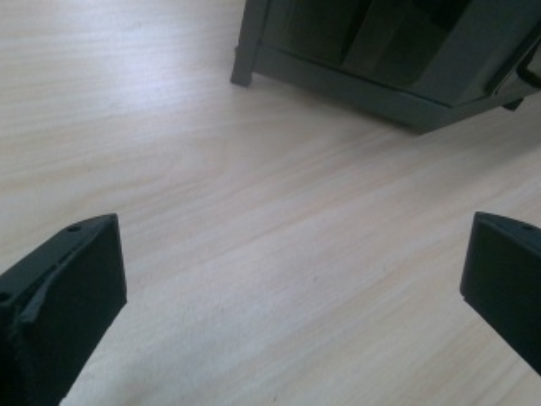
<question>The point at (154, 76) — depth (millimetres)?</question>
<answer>231mm</answer>
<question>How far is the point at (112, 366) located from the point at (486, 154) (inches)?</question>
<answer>10.6in</answer>
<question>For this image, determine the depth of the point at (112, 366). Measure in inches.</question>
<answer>5.0in</answer>
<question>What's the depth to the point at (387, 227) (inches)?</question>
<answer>7.9in</answer>
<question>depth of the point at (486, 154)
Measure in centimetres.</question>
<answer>26.7cm</answer>
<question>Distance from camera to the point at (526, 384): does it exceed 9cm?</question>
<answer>yes</answer>
